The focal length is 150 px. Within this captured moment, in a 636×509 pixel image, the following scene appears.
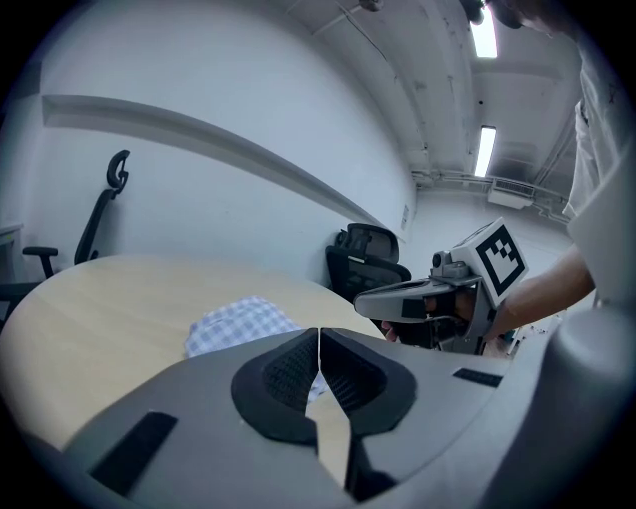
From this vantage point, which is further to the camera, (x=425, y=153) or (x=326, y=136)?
(x=425, y=153)

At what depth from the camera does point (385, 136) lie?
75.22 inches

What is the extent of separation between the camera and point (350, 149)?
146.1 cm

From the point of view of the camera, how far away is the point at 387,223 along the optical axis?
8.250 ft

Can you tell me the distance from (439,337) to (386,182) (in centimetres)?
261.0

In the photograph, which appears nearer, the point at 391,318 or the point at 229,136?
the point at 391,318

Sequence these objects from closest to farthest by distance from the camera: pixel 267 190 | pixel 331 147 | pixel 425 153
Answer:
1. pixel 267 190
2. pixel 331 147
3. pixel 425 153

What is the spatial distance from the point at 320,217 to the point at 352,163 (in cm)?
73.2

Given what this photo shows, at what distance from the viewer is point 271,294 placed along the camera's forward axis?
485mm

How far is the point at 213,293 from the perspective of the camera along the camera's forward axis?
37.3 centimetres

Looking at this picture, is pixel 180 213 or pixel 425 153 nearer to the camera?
pixel 180 213

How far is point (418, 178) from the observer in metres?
3.14

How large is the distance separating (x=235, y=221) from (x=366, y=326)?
41.72 inches

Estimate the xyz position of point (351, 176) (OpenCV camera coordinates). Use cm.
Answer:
(37.7, -88.1, 157.6)

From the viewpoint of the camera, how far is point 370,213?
6.663 ft

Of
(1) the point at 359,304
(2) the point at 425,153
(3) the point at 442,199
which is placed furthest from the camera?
(3) the point at 442,199

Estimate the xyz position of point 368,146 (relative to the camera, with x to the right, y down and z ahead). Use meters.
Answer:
(0.654, -1.404, 1.667)

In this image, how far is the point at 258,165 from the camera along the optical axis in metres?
1.02

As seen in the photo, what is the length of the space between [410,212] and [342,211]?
8.687ft

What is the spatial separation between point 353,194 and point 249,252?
1284 millimetres

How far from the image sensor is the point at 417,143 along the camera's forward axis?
82.43 inches

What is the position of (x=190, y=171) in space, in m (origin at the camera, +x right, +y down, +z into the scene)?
(-0.804, -0.523, 0.716)

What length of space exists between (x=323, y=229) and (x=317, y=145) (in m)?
0.85
